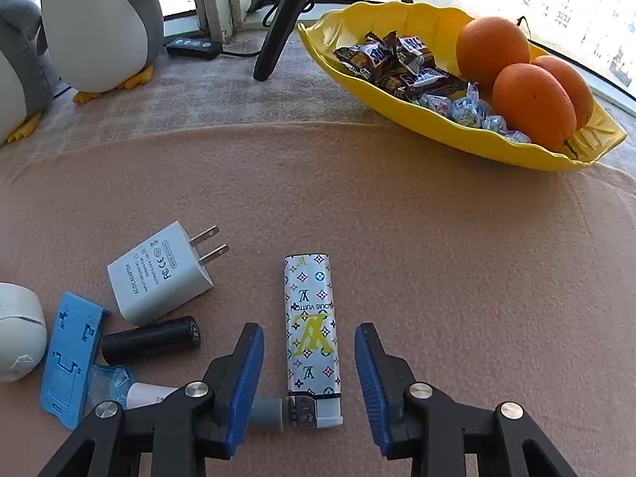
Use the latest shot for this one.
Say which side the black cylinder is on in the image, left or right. left
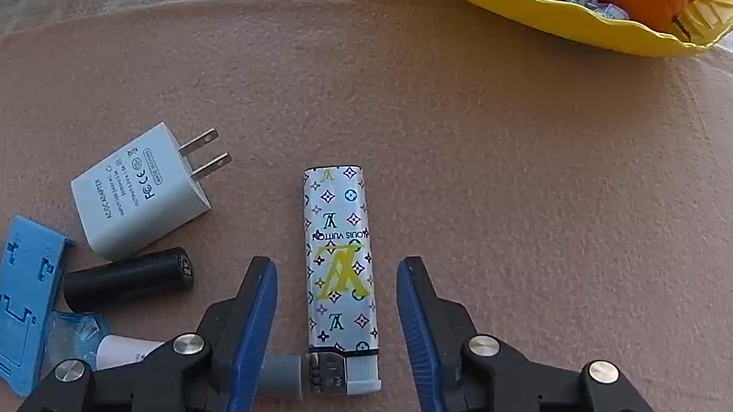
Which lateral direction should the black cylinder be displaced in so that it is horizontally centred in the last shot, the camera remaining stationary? right
